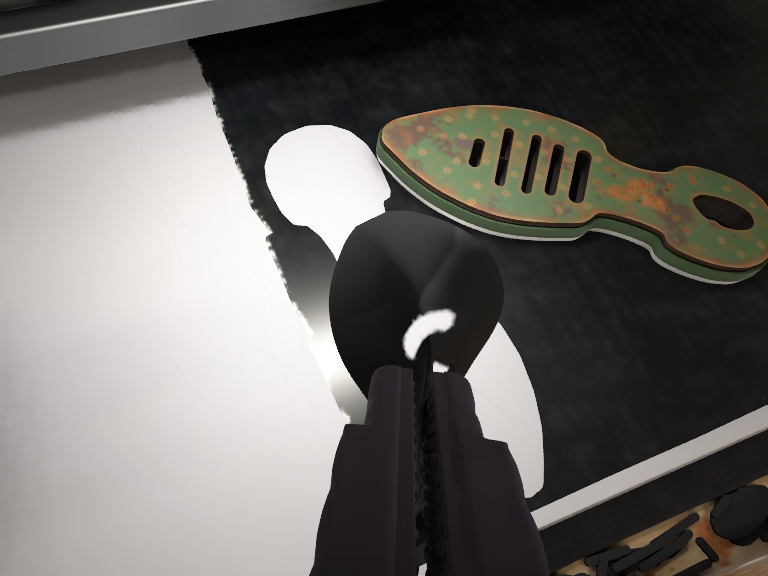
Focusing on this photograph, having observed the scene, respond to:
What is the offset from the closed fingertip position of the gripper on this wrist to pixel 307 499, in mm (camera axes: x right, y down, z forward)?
(-48, 71, 151)

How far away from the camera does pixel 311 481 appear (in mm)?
361

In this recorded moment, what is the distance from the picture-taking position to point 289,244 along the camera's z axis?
42.5cm

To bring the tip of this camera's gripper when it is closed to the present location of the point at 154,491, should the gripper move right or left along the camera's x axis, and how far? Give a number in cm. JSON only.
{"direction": "left", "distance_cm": 12.3}

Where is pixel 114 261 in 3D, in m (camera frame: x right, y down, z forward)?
(-0.155, -0.015, 0.409)

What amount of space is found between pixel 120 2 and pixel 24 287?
0.163 meters

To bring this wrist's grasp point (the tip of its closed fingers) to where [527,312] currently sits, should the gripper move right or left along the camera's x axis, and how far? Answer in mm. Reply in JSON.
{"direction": "right", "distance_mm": 75}

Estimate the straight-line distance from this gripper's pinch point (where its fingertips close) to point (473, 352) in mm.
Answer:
32

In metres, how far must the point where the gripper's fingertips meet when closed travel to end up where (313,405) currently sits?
0.184

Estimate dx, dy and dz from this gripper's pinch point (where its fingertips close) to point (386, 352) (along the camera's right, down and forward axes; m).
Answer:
(-0.009, -0.015, 0.013)

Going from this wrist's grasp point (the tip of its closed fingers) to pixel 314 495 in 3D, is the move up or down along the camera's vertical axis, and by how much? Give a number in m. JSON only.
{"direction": "down", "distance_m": 0.070}

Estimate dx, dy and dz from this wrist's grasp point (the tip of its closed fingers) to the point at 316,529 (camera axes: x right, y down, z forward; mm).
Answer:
(-43, 84, 145)

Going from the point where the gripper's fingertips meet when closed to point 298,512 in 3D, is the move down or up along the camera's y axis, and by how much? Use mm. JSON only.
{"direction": "down", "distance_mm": 77}

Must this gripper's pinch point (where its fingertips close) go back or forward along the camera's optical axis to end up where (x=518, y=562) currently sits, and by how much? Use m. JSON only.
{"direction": "back", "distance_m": 0.093}

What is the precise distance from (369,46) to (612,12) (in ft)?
0.660

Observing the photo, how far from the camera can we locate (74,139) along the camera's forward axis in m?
0.447

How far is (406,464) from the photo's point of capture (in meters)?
0.142

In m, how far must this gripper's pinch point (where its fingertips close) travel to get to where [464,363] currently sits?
0.029

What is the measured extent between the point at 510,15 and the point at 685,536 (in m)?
0.385

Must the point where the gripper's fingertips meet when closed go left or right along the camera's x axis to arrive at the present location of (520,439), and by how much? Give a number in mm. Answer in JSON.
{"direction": "right", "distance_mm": 64}
